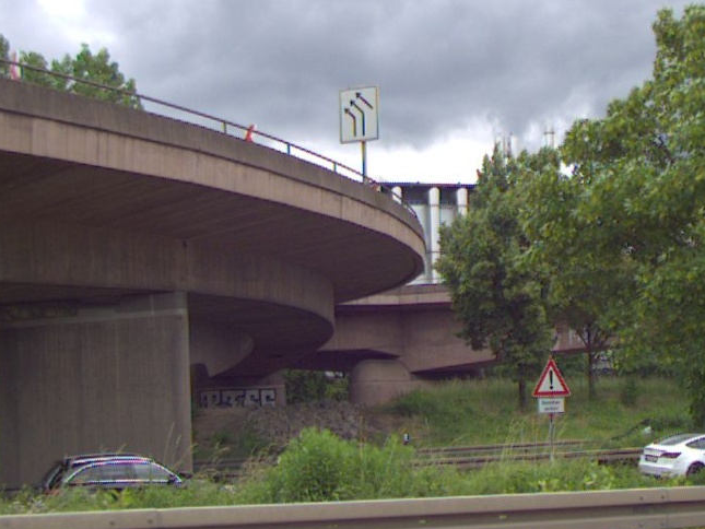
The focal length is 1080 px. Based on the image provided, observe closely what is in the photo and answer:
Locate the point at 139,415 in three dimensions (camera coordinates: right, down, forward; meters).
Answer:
(-5.67, 3.86, 28.38)

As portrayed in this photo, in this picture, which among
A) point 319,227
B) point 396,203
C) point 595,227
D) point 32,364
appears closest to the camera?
point 595,227

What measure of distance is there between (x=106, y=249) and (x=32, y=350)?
3420 mm

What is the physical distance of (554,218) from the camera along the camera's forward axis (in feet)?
58.9

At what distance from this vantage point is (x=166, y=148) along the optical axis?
2227 centimetres

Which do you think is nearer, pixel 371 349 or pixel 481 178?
pixel 481 178

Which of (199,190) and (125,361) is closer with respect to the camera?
(199,190)

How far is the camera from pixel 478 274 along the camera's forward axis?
52.9 meters

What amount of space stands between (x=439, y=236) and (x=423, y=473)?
144ft

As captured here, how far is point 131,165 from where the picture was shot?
21.5 meters

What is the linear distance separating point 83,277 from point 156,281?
109 inches

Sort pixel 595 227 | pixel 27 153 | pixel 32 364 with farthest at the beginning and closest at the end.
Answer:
pixel 32 364 > pixel 27 153 > pixel 595 227

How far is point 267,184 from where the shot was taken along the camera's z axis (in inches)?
1020

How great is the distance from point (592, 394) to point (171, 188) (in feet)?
124

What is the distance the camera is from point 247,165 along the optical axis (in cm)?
2506

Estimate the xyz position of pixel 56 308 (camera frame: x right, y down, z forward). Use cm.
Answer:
(-767, 112, 2798)

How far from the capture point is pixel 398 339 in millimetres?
74506

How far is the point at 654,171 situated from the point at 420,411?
3754cm

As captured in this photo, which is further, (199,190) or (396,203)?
(396,203)

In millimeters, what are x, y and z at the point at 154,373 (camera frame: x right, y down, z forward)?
(-5269, 2808, 28619)

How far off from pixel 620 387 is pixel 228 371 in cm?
2566

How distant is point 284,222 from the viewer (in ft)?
102

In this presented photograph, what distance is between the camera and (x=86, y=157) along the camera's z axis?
2052 cm
